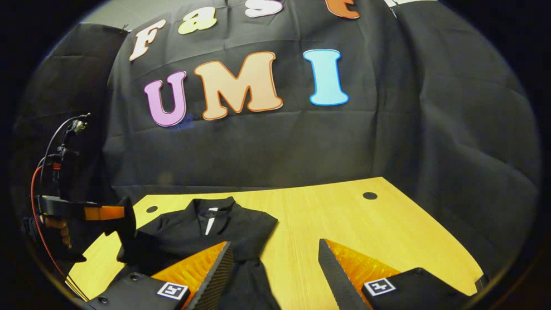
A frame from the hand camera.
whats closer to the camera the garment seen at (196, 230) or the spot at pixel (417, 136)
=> the garment seen at (196, 230)
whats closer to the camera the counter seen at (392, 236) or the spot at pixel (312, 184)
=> the counter seen at (392, 236)
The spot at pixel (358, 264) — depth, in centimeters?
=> 8.7 centimeters
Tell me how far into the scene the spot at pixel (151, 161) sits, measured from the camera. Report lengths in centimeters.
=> 86.4 centimeters
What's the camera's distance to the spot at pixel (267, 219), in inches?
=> 18.9 inches
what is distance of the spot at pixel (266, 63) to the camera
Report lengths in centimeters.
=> 70.3 centimeters
